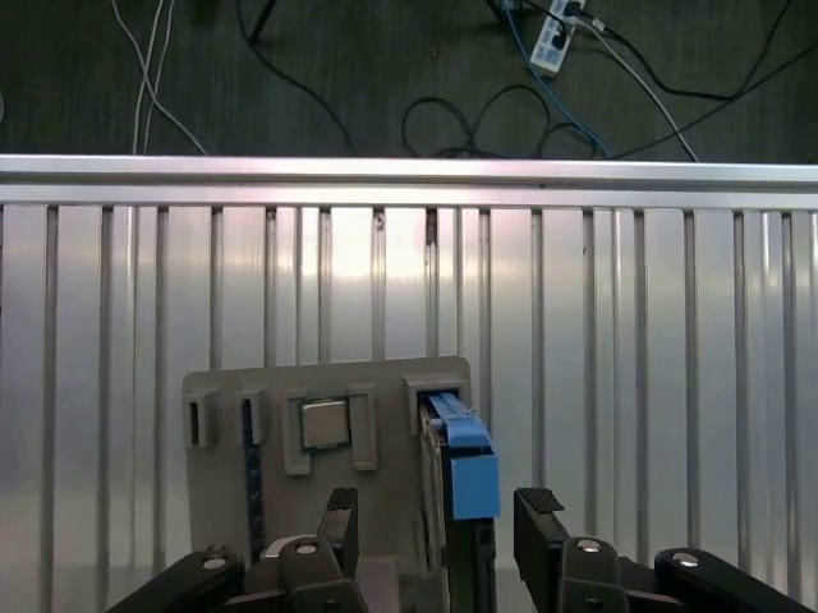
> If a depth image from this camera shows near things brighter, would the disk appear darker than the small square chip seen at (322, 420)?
No
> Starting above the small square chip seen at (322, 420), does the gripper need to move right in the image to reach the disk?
Yes
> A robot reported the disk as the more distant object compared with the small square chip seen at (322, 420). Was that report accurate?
No
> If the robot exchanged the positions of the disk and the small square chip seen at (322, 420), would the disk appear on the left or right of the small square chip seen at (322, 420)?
Left
